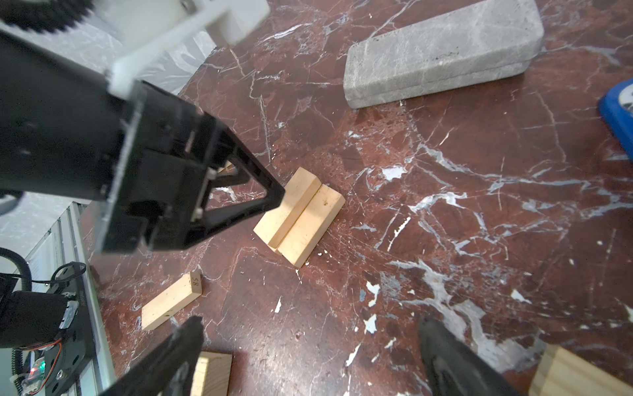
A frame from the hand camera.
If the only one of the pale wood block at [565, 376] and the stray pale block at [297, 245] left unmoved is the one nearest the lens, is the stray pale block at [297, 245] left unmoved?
No.
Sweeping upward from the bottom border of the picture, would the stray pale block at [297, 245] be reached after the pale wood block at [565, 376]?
Yes.
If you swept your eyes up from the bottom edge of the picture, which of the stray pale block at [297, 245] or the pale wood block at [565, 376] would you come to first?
The pale wood block.
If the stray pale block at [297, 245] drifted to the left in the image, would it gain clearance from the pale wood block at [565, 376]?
Yes.
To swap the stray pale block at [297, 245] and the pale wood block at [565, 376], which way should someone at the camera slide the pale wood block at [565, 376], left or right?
Left.
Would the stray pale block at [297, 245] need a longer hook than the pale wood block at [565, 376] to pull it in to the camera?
Yes.
